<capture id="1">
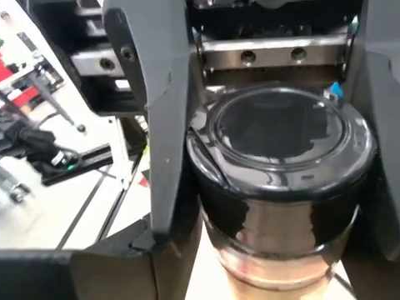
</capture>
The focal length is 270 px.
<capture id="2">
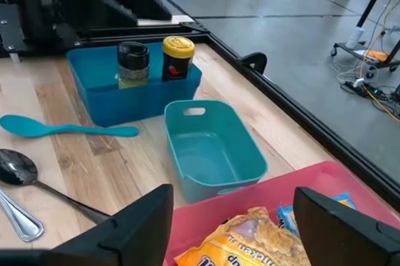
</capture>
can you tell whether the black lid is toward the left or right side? left
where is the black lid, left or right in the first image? right
